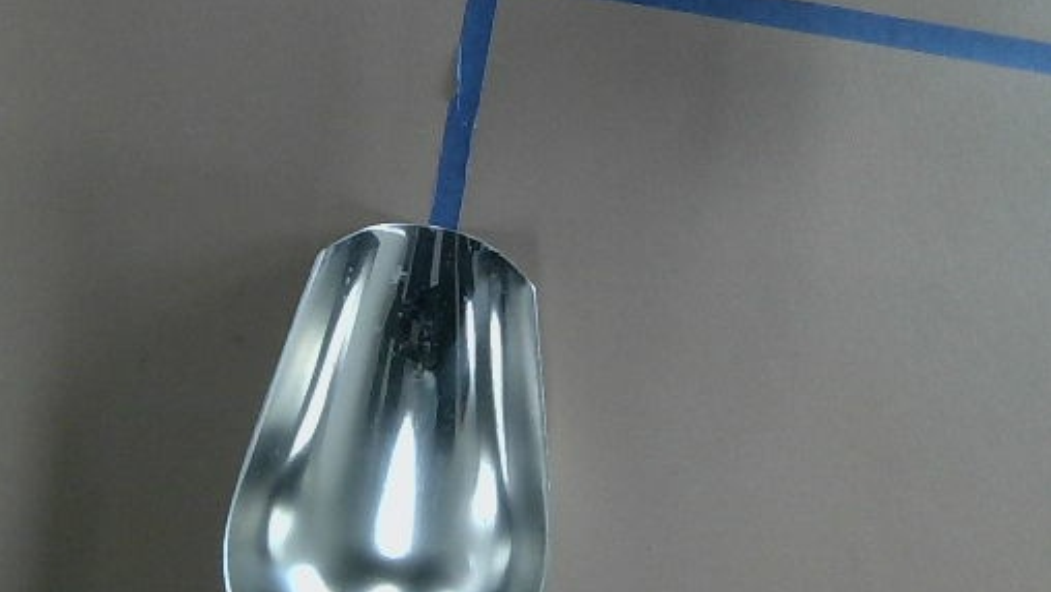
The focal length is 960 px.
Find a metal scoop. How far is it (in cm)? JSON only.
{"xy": [389, 506], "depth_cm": 29.7}
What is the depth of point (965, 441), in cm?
32.4
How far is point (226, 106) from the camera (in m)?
0.32
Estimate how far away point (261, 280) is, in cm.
32.1
